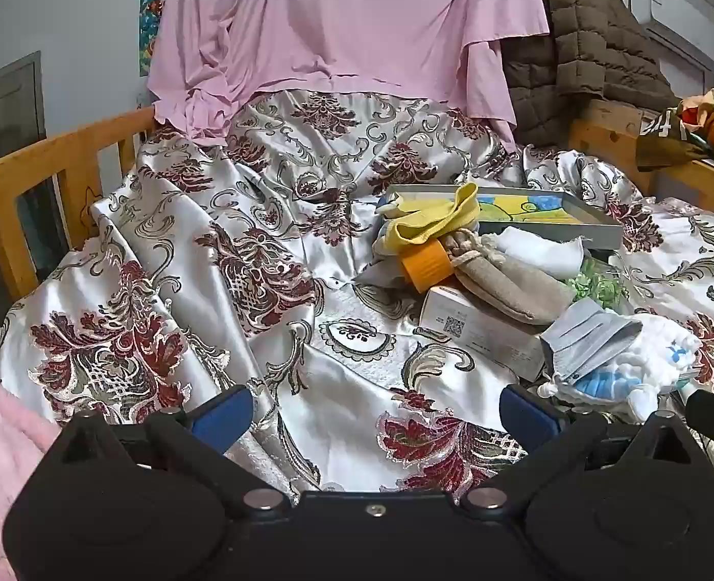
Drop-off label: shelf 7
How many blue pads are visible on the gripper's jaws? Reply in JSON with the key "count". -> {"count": 2}
Which is nearer to the camera, would you say: the beige drawstring pouch at (x=505, y=281) or the spot at (x=346, y=21)? -> beige drawstring pouch
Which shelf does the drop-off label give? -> Shelf 7
Looking at this photo, what's the depth of the floral satin bedspread at (x=218, y=260) in metres? Leave out the unit. -> 0.351
I want to know how far the white cloth at (x=540, y=250) is from the camera. [metres] Leave out the unit. -> 0.381
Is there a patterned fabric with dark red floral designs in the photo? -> Yes, a shiny fabric with dark red floral designs is spread across the scene.
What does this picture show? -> A black gripper with blue pads faces a shiny floral fabric with a pile of assorted items on the right, including a yellow cloth, a white box and a grey face mask.
